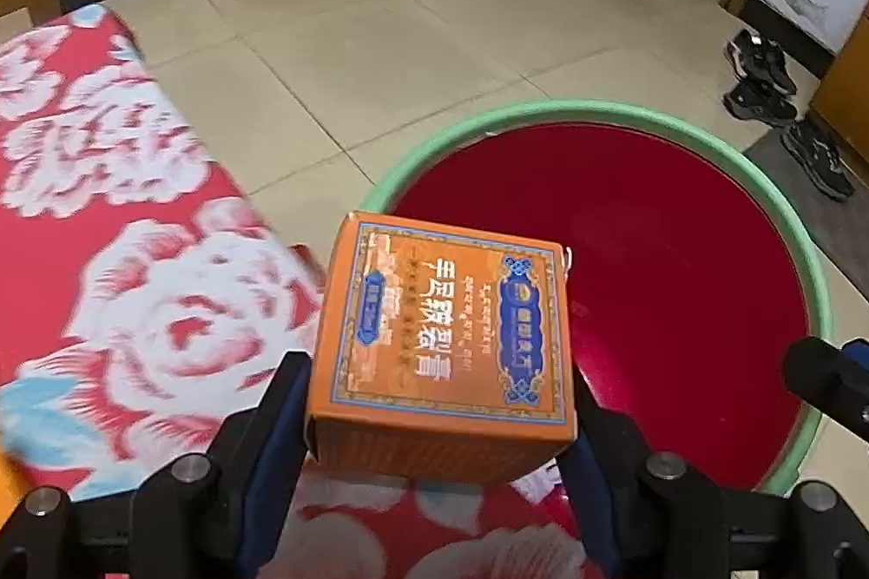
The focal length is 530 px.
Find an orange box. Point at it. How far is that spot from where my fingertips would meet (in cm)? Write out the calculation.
Where the fingertips would meet: pixel (434, 367), depth ≈ 13.1 cm
Orange box: pixel (443, 349), depth ≈ 9.8 cm
Ahead = object depth - fingertip depth = 9.8 - 13.1 = -3.3 cm
Right of the fingertips ≈ 0.2 cm
Down from the fingertips ≈ -1.2 cm
Straight-line distance = √(ahead² + right² + down²) = √((-3.3)² + 0.2² + (-1.2)²) = 3.5 cm
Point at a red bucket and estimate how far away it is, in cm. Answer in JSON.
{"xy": [616, 262], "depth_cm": 36.3}
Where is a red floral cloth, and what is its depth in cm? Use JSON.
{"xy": [95, 219], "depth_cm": 17.7}
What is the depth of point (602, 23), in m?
1.517
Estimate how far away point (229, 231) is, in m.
0.182
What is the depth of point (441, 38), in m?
1.310
